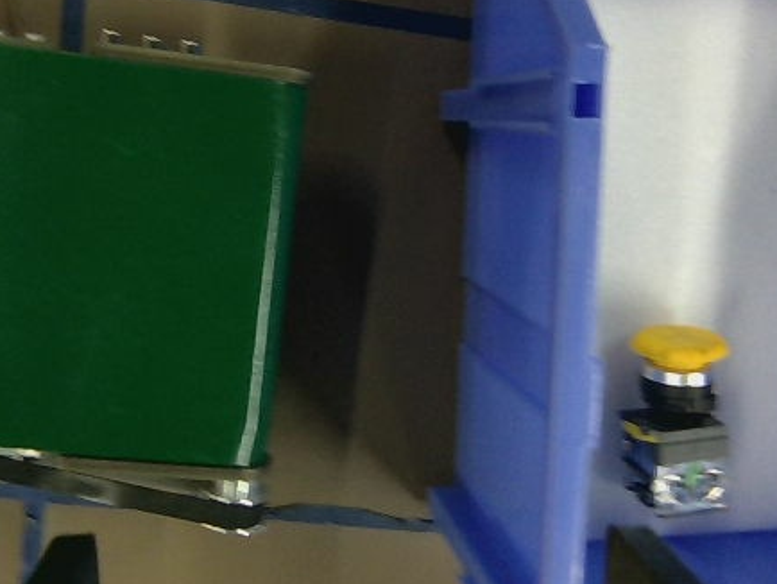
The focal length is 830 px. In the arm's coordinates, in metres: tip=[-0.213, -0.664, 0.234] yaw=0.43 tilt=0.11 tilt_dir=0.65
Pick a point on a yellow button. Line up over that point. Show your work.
Yellow button: pixel (672, 346)
Going straight down, the gripper lands at: (273, 361)
Error right in the picture ≈ 0.177 m
Error up in the picture ≈ -0.007 m
Picture right, in the arm's axes = (cos(yaw), sin(yaw)) = (cos(0.43), sin(0.43)) = (0.909, 0.417)
Picture up, in the arm's axes = (-sin(yaw), cos(yaw)) = (-0.417, 0.909)
Move = error right × picture right + error up × picture up = 0.177 × (0.909, 0.417) + (-0.007) × (-0.417, 0.909) = (0.164, 0.067) m
Goal = tip + move = (-0.213, -0.664) + (0.164, 0.067) = (-0.049, -0.597) m
Distance to move = √(0.164² + 0.067²) = 0.177 m
Already lined up (within 0.02 m)? 0.177 ≥ 0.02, so no
